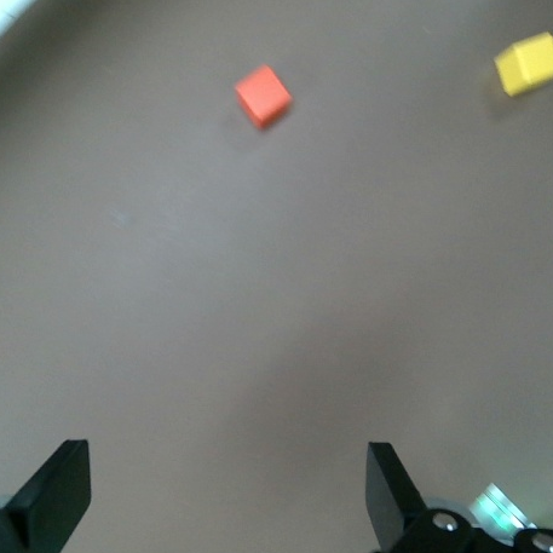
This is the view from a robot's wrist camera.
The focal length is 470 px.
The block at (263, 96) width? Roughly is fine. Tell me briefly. In reality, the block at (263, 96) is 6 cm wide.
